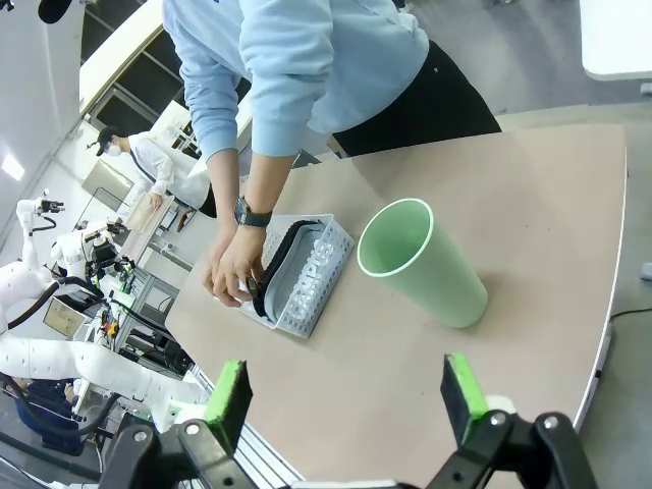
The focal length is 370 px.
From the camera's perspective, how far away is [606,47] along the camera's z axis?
444mm

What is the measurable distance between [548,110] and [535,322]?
1.650 m

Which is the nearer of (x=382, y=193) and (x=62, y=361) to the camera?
(x=382, y=193)

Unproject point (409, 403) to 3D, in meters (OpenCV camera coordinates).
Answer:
(0.093, 0.181, 0.411)

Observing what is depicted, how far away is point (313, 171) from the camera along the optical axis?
90.6 centimetres

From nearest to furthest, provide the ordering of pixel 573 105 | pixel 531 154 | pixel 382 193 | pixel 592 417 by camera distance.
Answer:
pixel 531 154 → pixel 382 193 → pixel 592 417 → pixel 573 105

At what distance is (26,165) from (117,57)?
218.9 centimetres

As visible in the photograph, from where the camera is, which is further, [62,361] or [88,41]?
[88,41]

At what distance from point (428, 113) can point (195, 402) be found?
98.4 centimetres

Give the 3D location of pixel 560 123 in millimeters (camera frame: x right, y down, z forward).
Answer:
(1082, -607, 1435)

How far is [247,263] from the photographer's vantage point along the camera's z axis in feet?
1.844

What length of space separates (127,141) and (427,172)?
2473 millimetres

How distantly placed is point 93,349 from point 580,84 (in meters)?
2.280

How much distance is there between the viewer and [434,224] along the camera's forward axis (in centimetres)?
31.0

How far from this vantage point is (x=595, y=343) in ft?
0.959

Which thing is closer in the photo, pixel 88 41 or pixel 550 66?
pixel 550 66

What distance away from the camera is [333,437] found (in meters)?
0.459

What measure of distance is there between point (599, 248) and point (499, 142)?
24.9 cm

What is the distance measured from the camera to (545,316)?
0.347 meters

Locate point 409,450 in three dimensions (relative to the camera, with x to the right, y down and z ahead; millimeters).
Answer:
(90, 228, 377)

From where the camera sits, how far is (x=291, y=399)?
21.64 inches

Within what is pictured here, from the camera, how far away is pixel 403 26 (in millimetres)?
584

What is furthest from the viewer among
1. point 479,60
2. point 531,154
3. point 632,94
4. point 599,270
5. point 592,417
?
point 479,60
